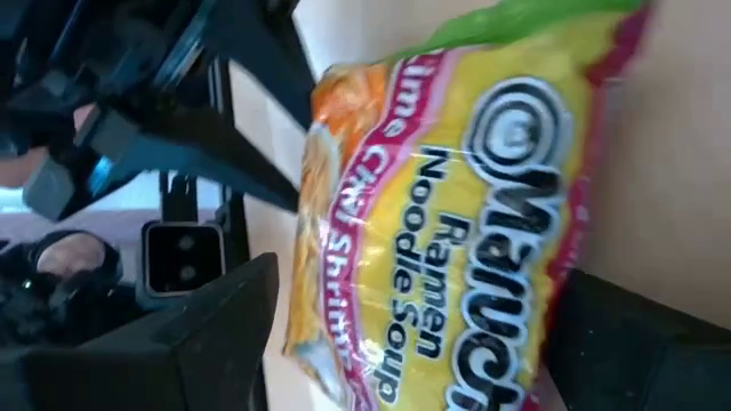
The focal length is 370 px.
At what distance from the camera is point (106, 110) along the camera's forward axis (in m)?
0.127

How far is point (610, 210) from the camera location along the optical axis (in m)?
0.089

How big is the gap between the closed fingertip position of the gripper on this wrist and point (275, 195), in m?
0.069

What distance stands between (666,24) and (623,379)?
0.260 feet

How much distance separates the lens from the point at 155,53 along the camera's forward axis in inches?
4.89

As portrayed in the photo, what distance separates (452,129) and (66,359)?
0.245ft

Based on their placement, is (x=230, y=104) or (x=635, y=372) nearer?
(x=635, y=372)

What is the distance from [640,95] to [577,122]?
0.033 metres

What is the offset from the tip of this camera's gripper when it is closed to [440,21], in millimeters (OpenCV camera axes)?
(17, -85, 22)

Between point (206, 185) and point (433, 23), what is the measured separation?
0.570ft

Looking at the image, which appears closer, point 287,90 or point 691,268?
point 691,268

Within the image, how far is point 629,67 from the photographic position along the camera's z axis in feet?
0.291

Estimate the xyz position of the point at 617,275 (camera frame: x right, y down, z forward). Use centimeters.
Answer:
(6.1, 1.7, 8.7)

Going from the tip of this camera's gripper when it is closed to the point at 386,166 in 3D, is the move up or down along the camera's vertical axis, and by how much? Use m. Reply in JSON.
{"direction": "up", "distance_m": 0.028}

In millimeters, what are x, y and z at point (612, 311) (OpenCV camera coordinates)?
(49, 21, 72)

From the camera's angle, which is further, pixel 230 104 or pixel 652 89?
pixel 230 104

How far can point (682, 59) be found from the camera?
3.21 inches

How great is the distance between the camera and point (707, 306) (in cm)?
7.5

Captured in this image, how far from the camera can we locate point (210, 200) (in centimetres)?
23.3

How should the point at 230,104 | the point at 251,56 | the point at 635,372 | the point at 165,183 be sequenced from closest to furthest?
the point at 635,372, the point at 251,56, the point at 165,183, the point at 230,104

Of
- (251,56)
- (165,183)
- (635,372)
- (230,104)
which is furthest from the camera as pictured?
(230,104)

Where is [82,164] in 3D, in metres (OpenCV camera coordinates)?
(-0.106, -0.016, 0.139)

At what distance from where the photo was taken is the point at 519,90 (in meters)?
0.074

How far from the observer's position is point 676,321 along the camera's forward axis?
0.208ft

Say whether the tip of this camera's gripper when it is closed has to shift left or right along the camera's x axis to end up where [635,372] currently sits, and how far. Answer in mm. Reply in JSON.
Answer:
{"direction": "right", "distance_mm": 40}

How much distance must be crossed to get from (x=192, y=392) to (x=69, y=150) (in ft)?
0.394

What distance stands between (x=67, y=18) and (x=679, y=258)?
0.177 metres
